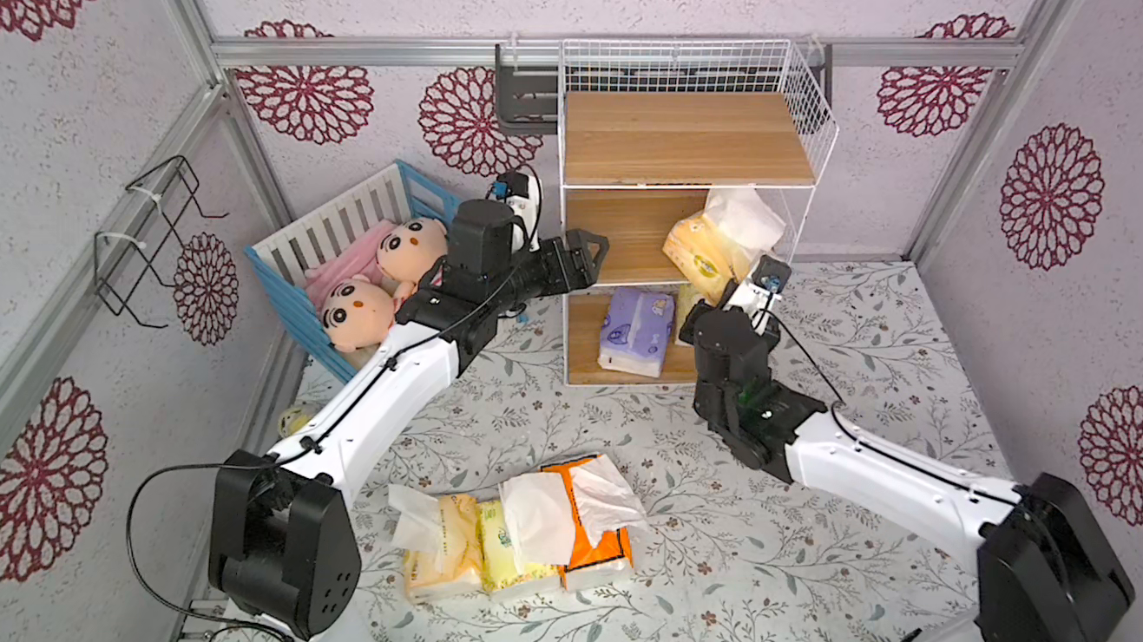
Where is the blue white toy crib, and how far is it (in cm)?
(286, 257), 100.6 cm
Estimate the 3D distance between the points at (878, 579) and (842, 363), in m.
0.36
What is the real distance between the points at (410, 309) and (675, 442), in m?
0.53
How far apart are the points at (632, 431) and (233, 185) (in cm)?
75.8
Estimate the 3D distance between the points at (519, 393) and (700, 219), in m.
0.41
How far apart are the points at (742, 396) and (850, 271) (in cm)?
72.7
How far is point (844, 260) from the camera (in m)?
1.25
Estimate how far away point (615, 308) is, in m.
1.10
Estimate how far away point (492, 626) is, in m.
0.83
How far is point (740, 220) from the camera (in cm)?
82.6
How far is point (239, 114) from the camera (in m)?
1.01
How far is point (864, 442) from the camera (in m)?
0.56
